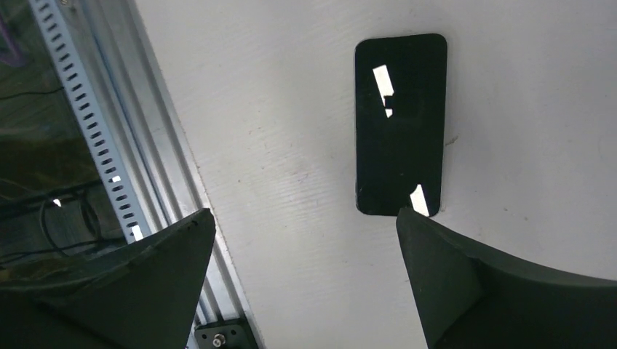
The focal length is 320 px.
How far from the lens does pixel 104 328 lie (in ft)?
0.227

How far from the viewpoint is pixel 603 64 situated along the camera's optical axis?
21.7 centimetres

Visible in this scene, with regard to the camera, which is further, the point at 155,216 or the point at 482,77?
the point at 155,216

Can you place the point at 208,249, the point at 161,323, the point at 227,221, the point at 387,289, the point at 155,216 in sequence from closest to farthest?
1. the point at 161,323
2. the point at 208,249
3. the point at 387,289
4. the point at 227,221
5. the point at 155,216

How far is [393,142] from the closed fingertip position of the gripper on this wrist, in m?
0.137

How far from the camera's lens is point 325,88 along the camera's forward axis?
0.886ft

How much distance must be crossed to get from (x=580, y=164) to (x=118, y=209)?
17.48 inches

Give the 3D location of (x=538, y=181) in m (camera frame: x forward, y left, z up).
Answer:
(0.241, -0.177, -0.003)

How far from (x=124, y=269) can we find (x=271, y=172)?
0.728 ft

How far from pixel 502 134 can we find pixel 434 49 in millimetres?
84

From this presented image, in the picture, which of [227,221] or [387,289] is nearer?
[387,289]

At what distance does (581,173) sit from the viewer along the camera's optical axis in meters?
0.232

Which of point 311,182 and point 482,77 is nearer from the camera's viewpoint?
point 482,77

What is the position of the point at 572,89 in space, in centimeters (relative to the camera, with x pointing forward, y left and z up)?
(22.4, -19.0, 6.4)

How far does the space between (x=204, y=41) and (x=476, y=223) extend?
0.290 meters

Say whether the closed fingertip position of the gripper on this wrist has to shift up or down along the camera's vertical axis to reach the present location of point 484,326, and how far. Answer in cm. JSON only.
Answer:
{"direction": "down", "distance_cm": 1.9}

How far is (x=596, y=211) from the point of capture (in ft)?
0.769

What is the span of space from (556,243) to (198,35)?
35.5 cm

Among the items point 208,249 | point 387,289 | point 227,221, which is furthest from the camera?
point 227,221

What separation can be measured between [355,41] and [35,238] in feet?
5.287

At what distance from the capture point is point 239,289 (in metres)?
0.338

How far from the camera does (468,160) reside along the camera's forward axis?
251 millimetres

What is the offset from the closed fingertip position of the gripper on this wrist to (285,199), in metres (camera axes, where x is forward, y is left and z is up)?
(0.151, 0.021, -0.003)

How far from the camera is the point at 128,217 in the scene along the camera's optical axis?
360mm

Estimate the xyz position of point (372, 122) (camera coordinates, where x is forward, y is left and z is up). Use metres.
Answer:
(0.258, -0.052, 0.045)

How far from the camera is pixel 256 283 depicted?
0.329 metres

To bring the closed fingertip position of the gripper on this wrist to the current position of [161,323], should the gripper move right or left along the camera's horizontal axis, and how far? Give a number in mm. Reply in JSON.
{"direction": "left", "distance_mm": 44}
